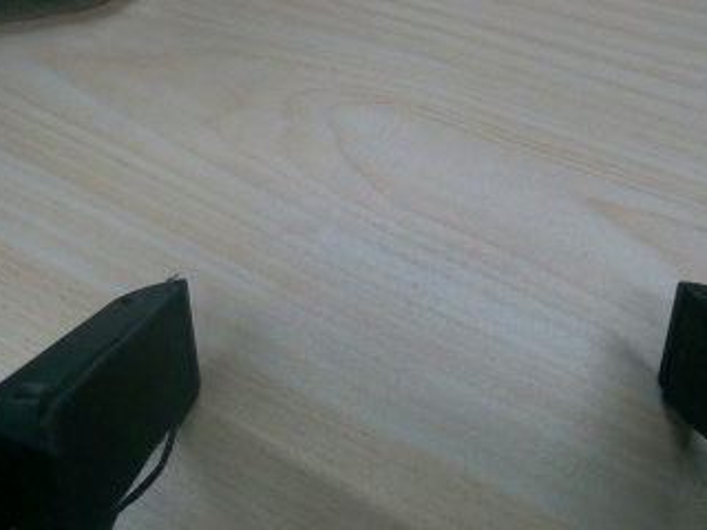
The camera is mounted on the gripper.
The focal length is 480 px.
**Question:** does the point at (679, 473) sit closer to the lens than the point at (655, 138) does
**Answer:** yes

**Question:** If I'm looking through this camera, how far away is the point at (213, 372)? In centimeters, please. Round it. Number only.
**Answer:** 10

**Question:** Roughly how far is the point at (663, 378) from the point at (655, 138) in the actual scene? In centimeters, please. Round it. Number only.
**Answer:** 7

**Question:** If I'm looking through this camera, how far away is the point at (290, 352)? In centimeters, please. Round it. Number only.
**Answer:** 10

